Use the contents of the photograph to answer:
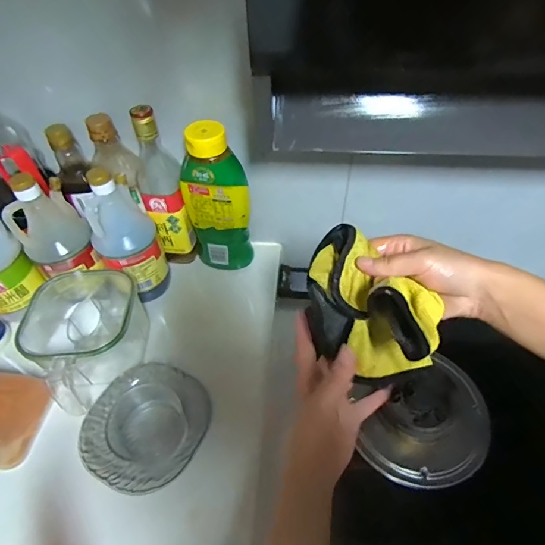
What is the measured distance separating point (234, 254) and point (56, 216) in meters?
0.259

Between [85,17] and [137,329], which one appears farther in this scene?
[85,17]

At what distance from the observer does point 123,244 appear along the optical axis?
0.522 metres

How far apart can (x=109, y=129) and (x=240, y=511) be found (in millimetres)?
505

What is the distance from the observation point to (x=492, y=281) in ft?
1.036

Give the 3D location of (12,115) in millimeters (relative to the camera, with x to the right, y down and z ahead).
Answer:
(-371, -224, 538)

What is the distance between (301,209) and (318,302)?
0.346 metres

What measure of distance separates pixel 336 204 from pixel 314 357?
1.201 ft

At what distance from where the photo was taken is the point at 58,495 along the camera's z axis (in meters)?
0.428

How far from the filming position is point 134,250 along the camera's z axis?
0.527m

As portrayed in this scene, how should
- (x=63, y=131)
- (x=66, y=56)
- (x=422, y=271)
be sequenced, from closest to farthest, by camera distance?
(x=422, y=271) → (x=63, y=131) → (x=66, y=56)

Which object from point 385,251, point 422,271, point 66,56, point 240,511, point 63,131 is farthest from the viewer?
point 66,56

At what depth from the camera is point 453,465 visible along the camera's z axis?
1.648 feet

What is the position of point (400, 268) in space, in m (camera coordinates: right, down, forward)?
(0.112, -0.003, 0.330)

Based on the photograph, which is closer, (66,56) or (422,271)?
(422,271)

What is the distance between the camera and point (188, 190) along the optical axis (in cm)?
53.8

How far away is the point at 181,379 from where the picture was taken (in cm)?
50.0

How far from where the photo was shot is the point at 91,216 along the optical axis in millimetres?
482

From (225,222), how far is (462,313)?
1.149 feet

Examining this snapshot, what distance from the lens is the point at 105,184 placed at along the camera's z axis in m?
0.464

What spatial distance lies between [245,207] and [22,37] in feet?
1.350

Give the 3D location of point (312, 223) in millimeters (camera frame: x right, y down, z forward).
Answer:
(74, -91, 695)

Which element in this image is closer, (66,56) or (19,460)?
(19,460)
